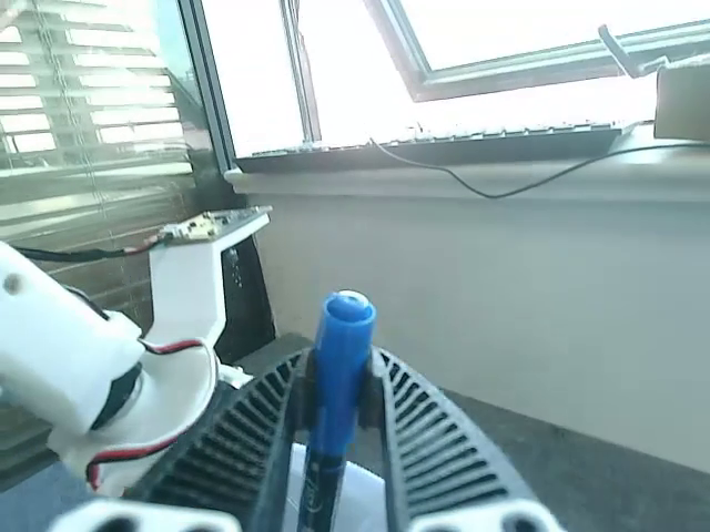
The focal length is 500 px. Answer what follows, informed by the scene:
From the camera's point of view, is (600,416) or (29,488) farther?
(29,488)

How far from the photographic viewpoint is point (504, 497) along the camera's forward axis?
0.260 feet

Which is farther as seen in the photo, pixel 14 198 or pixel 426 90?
pixel 426 90

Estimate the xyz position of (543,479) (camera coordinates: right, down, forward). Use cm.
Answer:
(15.6, 19.0, 44.9)

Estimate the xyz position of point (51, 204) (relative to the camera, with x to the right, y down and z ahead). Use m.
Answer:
(-0.330, -0.065, 0.524)

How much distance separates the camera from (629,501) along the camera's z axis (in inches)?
16.24

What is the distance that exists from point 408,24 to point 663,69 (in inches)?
20.81

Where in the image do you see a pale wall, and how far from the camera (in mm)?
(533,298), 459 mm

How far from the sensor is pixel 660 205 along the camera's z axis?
355 mm

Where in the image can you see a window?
(520, 29)

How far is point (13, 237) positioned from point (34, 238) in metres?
0.019

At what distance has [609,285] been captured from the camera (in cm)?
41.0

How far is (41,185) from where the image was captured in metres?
0.517

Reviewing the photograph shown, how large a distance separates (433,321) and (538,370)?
0.391 feet

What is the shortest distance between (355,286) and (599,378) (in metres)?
0.278

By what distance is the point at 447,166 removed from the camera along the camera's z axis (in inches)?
16.51

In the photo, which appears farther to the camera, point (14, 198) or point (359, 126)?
point (359, 126)

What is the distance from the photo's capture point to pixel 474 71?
78.1 cm

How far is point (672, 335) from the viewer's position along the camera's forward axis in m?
0.398
